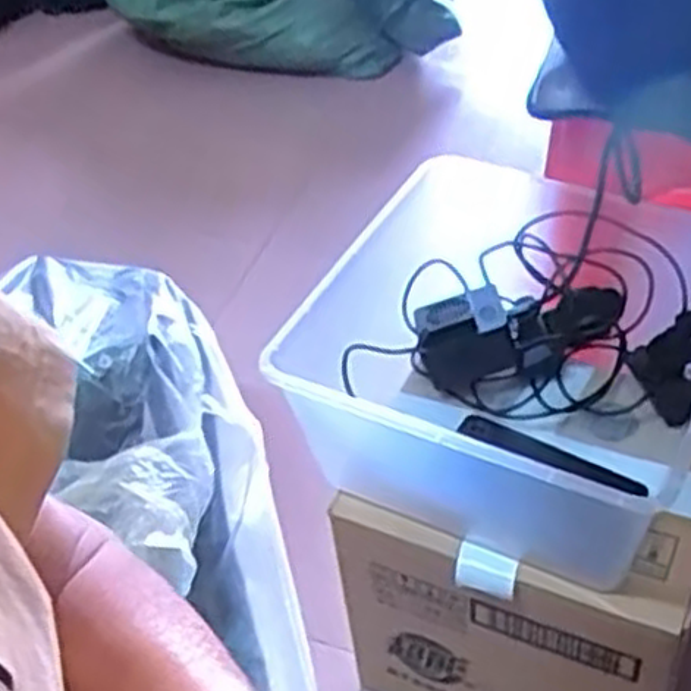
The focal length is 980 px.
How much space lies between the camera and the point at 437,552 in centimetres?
75.0

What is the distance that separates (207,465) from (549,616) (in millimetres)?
364

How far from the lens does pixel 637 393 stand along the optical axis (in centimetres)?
83.3

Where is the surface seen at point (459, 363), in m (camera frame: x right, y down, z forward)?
(0.099, 0.015, 0.842)

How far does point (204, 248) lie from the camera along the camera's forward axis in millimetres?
2239

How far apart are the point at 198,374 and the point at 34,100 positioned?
1.521 meters

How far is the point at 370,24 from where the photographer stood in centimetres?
181.7

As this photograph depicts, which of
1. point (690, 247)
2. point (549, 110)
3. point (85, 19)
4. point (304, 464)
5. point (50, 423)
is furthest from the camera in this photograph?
point (85, 19)

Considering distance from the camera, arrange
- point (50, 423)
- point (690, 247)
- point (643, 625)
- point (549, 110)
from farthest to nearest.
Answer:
point (549, 110) → point (690, 247) → point (643, 625) → point (50, 423)

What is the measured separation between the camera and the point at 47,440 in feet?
1.059

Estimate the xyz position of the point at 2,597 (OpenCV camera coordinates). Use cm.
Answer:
(-9.1, 6.7, 26.2)

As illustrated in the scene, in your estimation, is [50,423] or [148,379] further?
[148,379]

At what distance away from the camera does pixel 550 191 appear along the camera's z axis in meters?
0.831

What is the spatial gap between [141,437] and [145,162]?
4.853 ft

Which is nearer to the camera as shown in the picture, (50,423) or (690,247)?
(50,423)

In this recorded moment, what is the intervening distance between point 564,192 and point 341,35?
1.087m

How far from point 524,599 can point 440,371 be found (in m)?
0.216

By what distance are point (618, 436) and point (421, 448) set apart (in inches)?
7.48

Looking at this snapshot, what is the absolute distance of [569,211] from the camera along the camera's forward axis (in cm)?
82.7

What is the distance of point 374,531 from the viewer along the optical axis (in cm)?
76.9

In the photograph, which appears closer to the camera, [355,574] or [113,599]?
[113,599]

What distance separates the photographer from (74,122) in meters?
2.287

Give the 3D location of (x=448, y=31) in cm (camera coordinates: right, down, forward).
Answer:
(19.4, -59.2, 184.0)
